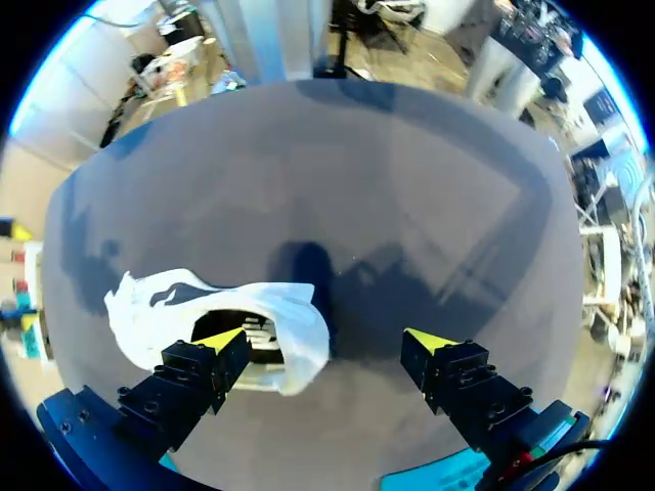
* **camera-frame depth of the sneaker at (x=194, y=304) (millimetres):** 139
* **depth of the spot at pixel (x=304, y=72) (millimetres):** 510
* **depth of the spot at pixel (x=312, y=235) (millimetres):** 235
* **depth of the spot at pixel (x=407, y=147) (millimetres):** 251
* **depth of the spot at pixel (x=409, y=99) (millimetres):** 262
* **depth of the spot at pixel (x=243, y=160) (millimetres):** 244
